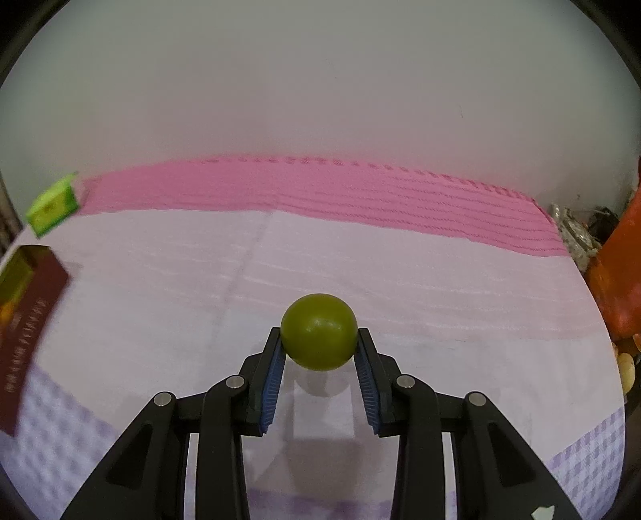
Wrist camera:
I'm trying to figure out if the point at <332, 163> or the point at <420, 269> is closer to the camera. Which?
the point at <420, 269>
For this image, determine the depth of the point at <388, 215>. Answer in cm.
26.8 centimeters
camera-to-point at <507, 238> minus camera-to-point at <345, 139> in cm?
-6.8 centimeters
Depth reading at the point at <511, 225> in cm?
27.8 centimeters
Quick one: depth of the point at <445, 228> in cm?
26.0 centimeters
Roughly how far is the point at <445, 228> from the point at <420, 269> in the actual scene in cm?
8.7 centimeters
